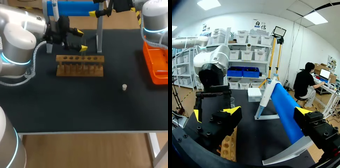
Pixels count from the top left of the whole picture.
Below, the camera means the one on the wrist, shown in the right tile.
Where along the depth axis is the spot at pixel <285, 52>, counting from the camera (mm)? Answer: 2184 mm
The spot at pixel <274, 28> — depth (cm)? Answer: 184.7 cm
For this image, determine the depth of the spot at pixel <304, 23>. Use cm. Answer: 149.3 cm
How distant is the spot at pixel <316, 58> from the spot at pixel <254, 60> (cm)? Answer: 278.3 cm
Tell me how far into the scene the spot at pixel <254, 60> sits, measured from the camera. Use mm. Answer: 1803 mm
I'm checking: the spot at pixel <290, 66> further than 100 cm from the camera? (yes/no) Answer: yes
